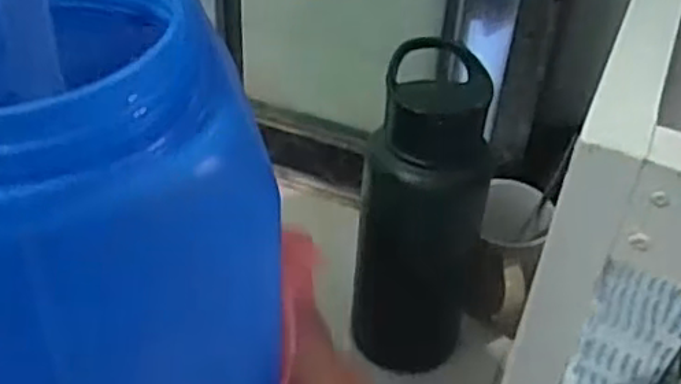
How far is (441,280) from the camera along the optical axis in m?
0.603

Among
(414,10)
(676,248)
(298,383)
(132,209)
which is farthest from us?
(414,10)

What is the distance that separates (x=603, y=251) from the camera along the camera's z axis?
0.338m

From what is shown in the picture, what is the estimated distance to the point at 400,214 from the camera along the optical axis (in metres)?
0.569

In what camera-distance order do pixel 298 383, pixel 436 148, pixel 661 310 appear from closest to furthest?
1. pixel 298 383
2. pixel 436 148
3. pixel 661 310

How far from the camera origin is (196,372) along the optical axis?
330mm

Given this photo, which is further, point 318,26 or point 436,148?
point 318,26

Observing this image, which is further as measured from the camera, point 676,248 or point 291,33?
point 291,33

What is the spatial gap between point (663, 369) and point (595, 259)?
0.868 feet

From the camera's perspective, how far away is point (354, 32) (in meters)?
0.710

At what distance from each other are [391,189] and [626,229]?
0.249 metres

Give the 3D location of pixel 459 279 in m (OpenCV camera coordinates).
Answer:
(0.088, 0.064, 0.611)

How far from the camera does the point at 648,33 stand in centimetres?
38.0

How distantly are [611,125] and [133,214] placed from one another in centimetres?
18.5

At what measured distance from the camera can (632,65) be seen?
0.357 meters

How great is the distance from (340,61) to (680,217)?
44.8cm

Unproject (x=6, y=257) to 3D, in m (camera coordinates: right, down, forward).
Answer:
(-0.102, 0.020, 0.247)

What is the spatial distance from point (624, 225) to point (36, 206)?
22.0 centimetres

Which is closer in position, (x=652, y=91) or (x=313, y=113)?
(x=652, y=91)

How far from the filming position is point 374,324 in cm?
62.8

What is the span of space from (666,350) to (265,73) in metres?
0.402

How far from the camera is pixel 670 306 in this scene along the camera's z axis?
1.962ft

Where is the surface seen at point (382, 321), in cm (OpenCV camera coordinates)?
(3.2, 9.7, 62.2)
